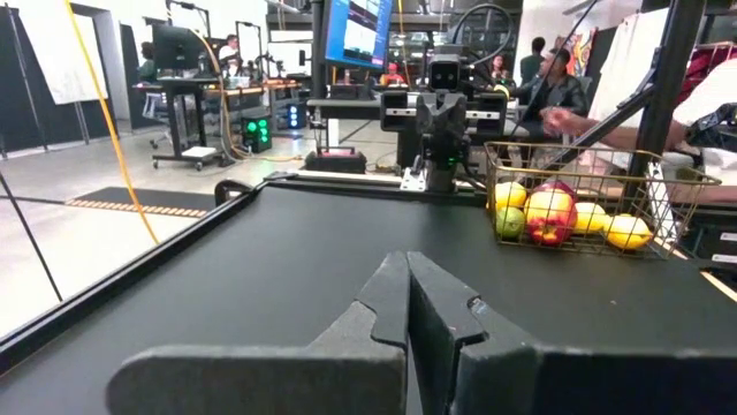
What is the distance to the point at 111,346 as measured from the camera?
32.3 centimetres

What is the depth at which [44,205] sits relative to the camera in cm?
270.5

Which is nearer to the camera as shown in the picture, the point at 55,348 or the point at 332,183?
the point at 55,348

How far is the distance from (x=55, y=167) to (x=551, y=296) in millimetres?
4564

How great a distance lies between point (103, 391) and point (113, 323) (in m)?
0.086

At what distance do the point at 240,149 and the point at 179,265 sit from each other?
428.3 cm

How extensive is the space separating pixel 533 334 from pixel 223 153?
4199mm

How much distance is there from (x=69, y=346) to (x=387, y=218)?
1.364 ft

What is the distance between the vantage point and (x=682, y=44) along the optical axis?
595 millimetres

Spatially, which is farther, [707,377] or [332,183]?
[332,183]

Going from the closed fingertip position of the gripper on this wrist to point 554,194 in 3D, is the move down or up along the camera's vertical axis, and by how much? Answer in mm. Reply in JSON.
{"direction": "up", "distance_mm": 46}

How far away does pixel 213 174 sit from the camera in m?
3.534

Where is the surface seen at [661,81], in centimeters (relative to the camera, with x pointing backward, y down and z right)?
(-62.0, -21.9, 48.7)

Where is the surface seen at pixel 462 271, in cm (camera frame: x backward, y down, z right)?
(-47.0, 7.5, 11.4)

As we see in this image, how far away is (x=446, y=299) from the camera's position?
7.6 centimetres

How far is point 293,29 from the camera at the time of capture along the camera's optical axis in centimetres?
488.6

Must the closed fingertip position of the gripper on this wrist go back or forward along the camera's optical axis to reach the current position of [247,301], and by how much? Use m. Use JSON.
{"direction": "forward", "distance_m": 0.279}

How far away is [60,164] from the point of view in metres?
3.660

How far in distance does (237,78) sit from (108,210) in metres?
2.144

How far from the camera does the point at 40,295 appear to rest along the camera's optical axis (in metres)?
1.760

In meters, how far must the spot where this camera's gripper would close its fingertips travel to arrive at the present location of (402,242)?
0.416

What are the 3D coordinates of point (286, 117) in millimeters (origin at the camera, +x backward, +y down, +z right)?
(-5133, -1300, -1176)

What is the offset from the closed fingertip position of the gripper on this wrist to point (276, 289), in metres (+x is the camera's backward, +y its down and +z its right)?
(-0.300, 0.067, -0.114)

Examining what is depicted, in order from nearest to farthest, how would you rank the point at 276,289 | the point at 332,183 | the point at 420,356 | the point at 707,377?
the point at 707,377, the point at 420,356, the point at 276,289, the point at 332,183

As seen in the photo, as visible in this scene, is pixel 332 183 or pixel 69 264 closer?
pixel 332 183

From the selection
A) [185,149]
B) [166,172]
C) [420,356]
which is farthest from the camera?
[185,149]

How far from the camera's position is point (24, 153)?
396.9 cm
